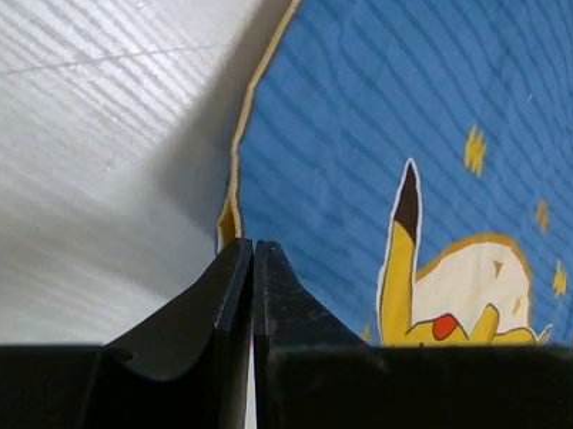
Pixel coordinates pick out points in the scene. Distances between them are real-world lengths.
Let me check the distance from pixel (254, 210) to pixel (255, 60). -> about 50 millimetres
Let me check the distance from pixel (195, 158) to pixel (97, 69). -> about 42 millimetres
Let me check the distance from pixel (317, 357) to pixel (154, 224). -> about 142 millimetres
How far is pixel (317, 357) from where the picture was taken? -> about 34 millimetres
Given pixel (97, 69) and pixel (254, 210), return the one closer to the camera. -> pixel (97, 69)
